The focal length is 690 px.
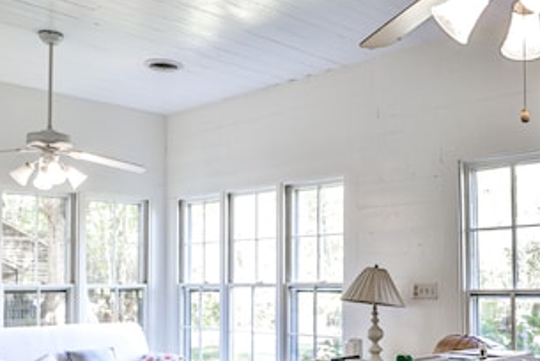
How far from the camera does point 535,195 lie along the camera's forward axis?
3956 mm

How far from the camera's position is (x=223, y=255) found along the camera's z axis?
6.07 m

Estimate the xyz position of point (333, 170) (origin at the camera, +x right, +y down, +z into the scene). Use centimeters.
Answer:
(47, -7, 513)

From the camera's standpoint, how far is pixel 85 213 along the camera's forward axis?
20.6ft

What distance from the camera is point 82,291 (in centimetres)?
609

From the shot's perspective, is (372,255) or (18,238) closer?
(372,255)

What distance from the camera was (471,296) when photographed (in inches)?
164

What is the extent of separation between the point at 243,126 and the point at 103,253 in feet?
5.69

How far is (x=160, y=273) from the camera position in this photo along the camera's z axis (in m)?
6.65

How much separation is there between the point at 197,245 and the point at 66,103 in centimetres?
166

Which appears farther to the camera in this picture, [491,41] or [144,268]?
[144,268]

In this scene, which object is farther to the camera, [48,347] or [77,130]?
[77,130]

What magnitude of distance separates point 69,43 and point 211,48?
3.01ft

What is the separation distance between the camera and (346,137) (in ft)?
16.6

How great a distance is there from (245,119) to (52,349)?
2380mm

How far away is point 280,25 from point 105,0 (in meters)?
1.02

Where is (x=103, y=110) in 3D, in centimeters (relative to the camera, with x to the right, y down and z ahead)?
(-147, -61, 644)

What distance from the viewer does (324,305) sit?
5.18 m

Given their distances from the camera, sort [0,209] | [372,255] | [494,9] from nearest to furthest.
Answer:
[494,9] → [372,255] → [0,209]

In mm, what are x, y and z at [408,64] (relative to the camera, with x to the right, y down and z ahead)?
(932, -773, 4695)

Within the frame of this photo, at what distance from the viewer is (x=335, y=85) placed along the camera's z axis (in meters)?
5.20

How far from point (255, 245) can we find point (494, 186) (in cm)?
229

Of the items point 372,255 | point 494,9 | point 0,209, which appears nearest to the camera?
point 494,9
